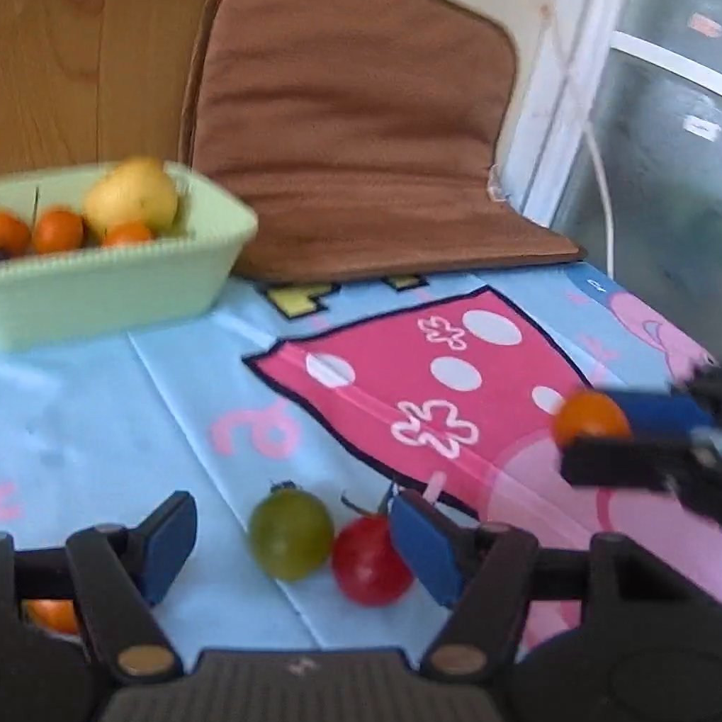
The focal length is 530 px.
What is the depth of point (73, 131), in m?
0.335
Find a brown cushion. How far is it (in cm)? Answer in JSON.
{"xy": [349, 101], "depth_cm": 41.4}
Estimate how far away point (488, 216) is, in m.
0.499
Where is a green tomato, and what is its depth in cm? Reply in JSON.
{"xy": [290, 523], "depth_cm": 16.3}
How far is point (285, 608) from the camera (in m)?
0.163
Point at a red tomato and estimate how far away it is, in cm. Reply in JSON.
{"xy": [368, 568], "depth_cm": 15.7}
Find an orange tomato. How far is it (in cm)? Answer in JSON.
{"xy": [589, 412], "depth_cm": 15.0}
